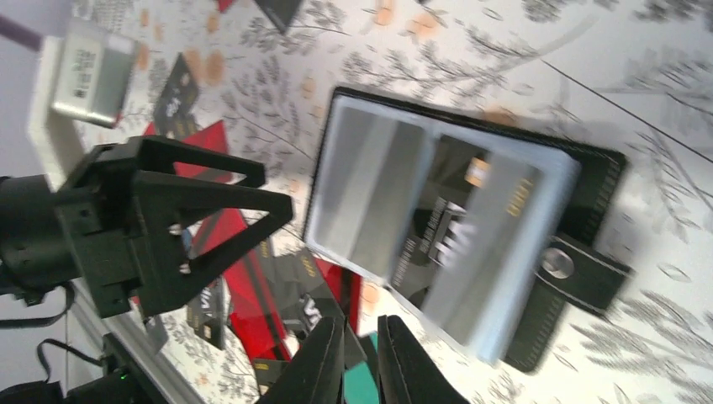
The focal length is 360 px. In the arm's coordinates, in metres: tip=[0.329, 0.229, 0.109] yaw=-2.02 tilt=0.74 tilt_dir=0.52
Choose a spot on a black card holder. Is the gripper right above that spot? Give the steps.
Black card holder: pixel (602, 162)
Spot straight below the gripper: (476, 274)
Error right in the picture ≈ 0.044 m
Error up in the picture ≈ 0.047 m
Picture right, in the arm's axes = (cos(yaw), sin(yaw)) = (cos(-2.02), sin(-2.02)) = (-0.434, -0.901)
Picture up, in the arm's axes = (-sin(yaw), cos(yaw)) = (0.901, -0.434)
Move = error right × picture right + error up × picture up = 0.044 × (-0.434, -0.901) + 0.047 × (0.901, -0.434) = (0.023, -0.060) m
Target = tip + move = (0.329, 0.229) + (0.023, -0.060) = (0.352, 0.169) m
Length of the move = √(0.023² + (-0.060)²) = 0.064 m
Lined up (within 0.02 m)? 0.064 ≥ 0.02, so no
